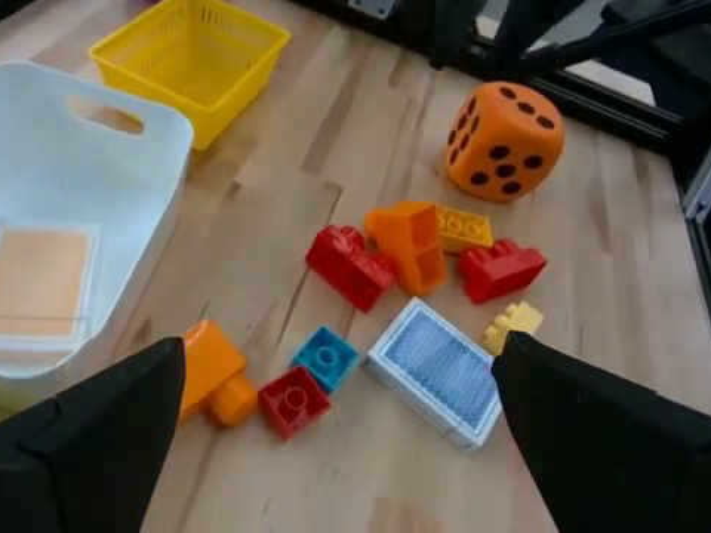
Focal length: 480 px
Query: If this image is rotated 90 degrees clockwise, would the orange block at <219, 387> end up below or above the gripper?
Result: above
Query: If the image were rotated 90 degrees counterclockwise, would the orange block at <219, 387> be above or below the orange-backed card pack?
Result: above
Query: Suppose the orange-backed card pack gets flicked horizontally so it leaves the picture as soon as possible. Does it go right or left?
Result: left
